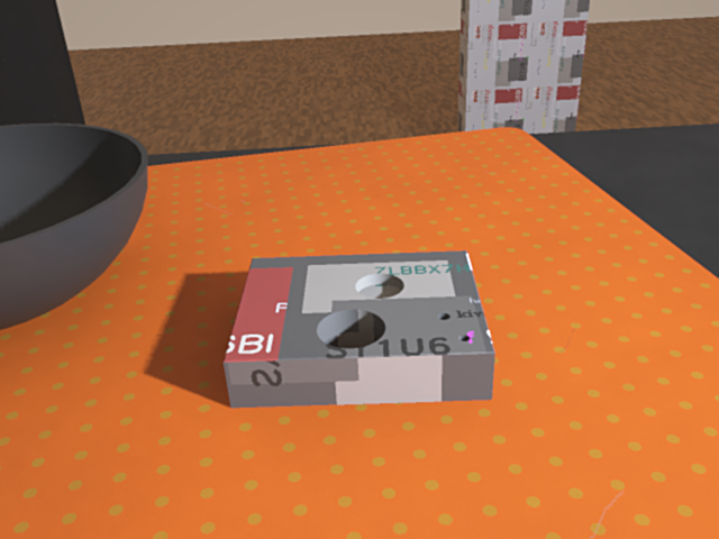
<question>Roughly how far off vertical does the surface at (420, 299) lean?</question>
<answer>90°</answer>
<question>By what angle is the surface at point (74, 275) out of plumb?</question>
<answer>32°</answer>
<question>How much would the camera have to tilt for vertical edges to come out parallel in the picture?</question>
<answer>30°</answer>
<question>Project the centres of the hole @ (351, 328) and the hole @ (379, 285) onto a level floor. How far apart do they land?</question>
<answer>3 centimeters</answer>
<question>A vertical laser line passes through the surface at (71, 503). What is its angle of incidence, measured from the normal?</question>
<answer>0°</answer>
